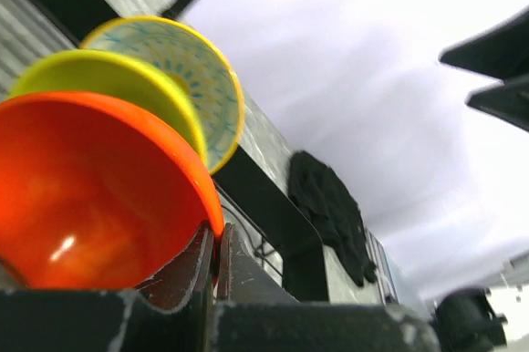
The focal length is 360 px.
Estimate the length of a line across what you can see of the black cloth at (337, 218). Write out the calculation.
Actual size ≈ 25.5 cm
Edge pixels: (291, 158), (375, 267)
Size in pixels = √((375 − 291)² + (267 − 158)²) = 138 px
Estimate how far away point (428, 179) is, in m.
0.75
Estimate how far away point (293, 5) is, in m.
0.62
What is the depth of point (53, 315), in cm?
3.3
